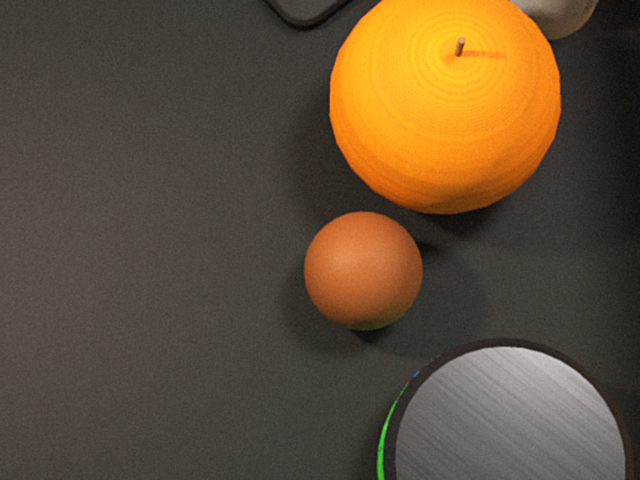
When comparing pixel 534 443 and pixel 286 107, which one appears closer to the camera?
pixel 534 443

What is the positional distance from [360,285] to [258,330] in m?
0.055

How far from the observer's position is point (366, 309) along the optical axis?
38.0 cm

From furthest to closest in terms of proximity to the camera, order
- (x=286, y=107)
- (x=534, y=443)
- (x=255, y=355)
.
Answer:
(x=286, y=107) → (x=255, y=355) → (x=534, y=443)

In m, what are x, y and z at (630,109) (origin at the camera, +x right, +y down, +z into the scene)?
(0.124, -0.052, 0.439)

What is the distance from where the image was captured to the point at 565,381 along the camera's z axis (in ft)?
1.226

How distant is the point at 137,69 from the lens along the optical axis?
44.1 cm

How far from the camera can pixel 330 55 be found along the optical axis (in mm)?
444

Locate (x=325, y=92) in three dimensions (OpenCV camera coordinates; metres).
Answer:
(0.002, -0.059, 0.439)

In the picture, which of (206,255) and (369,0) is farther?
(369,0)

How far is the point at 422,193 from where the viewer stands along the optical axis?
1.240ft

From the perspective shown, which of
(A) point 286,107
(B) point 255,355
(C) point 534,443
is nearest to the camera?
(C) point 534,443

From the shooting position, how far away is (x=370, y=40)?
1.224 ft

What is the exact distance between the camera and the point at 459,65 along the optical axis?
1.180 feet

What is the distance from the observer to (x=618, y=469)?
0.366m

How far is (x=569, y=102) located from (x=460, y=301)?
0.094m

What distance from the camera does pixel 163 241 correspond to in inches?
16.60

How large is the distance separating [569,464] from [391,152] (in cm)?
12.0

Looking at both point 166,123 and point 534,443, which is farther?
point 166,123

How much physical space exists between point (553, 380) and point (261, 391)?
0.107m

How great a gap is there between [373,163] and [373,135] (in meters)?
0.011

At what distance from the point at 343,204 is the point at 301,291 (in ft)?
0.126

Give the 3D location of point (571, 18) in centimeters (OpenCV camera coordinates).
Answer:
(9.9, -8.7, 43.1)
